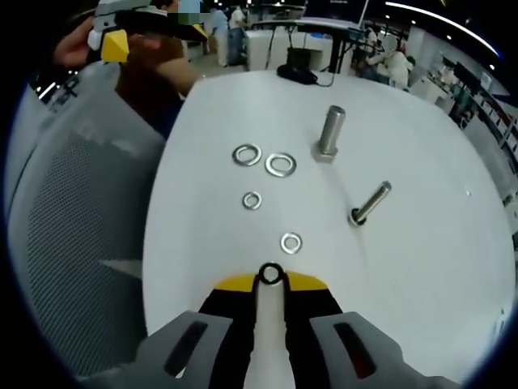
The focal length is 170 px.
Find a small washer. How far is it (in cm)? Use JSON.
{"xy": [279, 156], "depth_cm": 20.4}
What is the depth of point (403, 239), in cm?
14.3
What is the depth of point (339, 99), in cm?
29.9
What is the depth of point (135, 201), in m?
0.19
